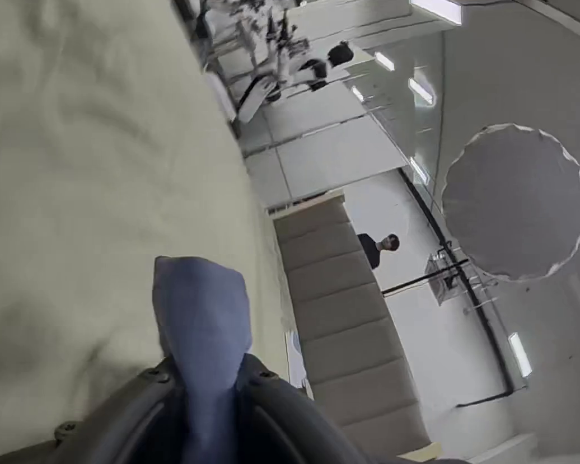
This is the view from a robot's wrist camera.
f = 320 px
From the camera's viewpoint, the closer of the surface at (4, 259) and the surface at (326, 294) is the surface at (4, 259).
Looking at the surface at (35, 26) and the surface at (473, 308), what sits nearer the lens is the surface at (35, 26).
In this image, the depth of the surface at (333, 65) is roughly 2.66 meters.
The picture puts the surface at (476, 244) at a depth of 1.47 meters.
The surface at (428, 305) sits 7.07 meters from the camera.
